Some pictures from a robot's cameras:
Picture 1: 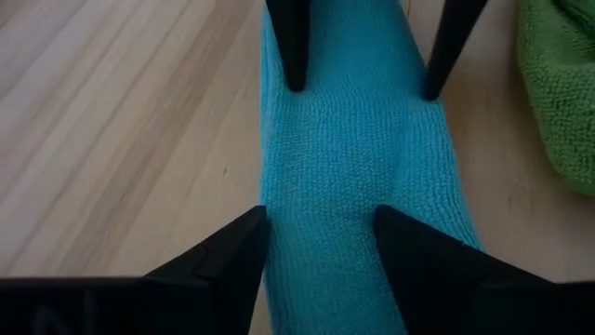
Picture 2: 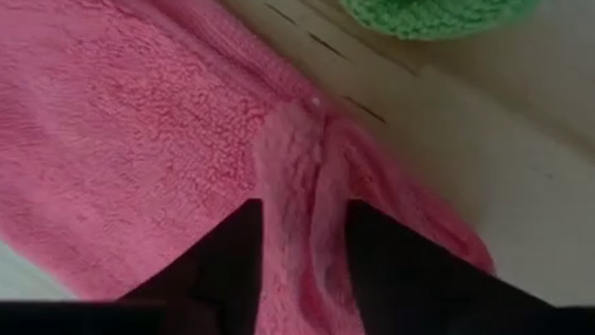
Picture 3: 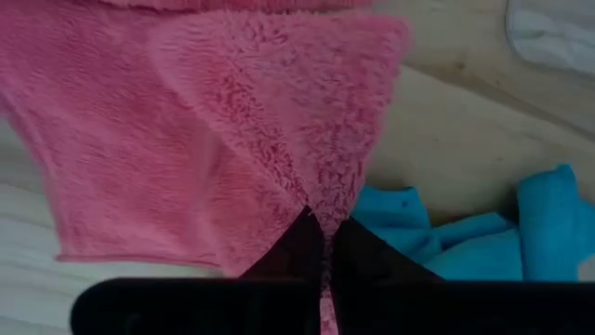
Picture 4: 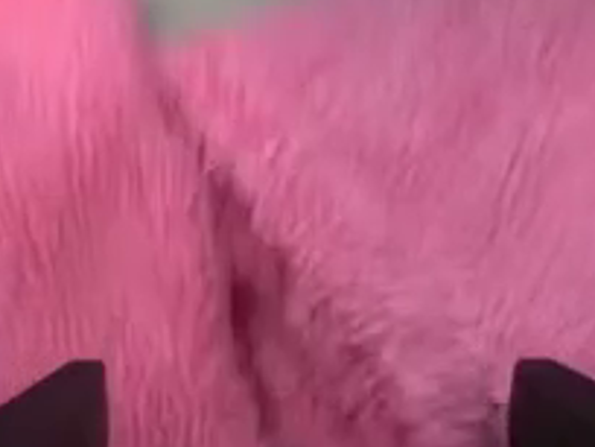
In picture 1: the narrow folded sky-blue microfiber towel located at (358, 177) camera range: 11.4cm.
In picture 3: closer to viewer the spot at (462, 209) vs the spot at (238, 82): The spot at (238, 82).
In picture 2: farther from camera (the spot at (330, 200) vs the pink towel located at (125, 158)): The pink towel located at (125, 158).
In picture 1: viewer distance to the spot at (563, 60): 11.2cm.
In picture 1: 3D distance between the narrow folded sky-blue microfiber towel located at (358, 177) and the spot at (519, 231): 5.9cm.
